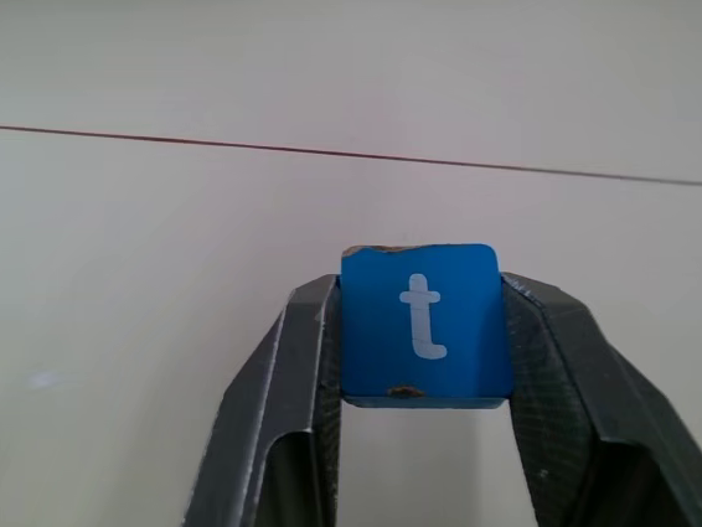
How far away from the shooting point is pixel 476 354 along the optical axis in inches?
3.53

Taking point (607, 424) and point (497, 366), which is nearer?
point (607, 424)

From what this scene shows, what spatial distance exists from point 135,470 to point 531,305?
89 mm

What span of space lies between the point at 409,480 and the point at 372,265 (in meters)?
0.04

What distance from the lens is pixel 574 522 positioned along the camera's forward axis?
0.06 m

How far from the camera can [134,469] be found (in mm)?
105

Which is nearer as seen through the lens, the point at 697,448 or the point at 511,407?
the point at 697,448

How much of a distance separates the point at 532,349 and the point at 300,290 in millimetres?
41

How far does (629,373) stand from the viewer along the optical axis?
6.5 centimetres

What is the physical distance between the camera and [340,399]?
84 mm

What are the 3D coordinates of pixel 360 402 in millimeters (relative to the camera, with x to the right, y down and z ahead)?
(2, 26, 90)

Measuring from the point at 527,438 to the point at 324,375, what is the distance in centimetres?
3.4

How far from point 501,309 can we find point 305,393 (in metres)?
0.04

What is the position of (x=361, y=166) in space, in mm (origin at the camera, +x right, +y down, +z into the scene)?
(4, -34, 170)

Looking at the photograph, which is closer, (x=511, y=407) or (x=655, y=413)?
(x=655, y=413)

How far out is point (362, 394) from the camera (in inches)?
3.42

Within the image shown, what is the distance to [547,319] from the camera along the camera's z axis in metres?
0.07

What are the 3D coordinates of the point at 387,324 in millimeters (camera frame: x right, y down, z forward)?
(7, 12, 93)

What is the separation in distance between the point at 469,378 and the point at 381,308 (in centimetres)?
2.1

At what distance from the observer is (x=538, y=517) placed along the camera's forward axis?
2.82 inches

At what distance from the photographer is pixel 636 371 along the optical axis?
66mm
